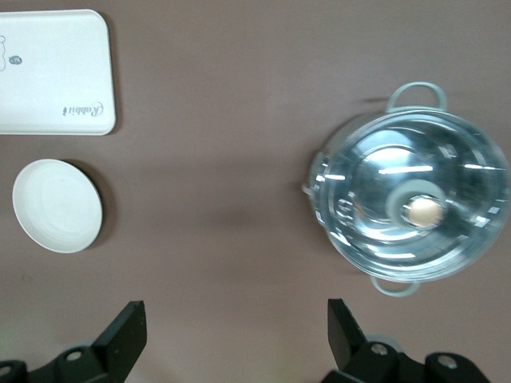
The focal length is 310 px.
The depth at the plate at pixel x=56, y=199 is 25.6 inches.
The width across the plate at pixel x=56, y=199 works out to 7.6 inches.
